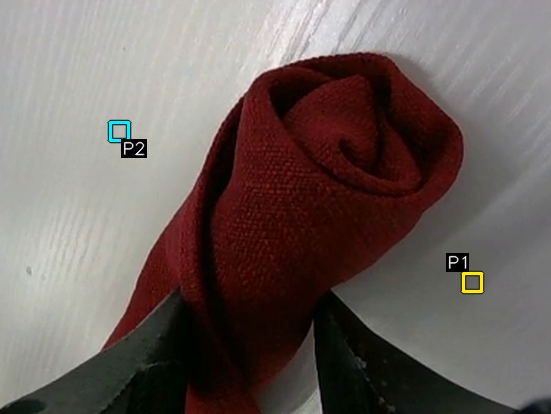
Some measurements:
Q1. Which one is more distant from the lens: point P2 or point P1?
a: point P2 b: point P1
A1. a

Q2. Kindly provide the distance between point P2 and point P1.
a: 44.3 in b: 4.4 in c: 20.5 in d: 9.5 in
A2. b

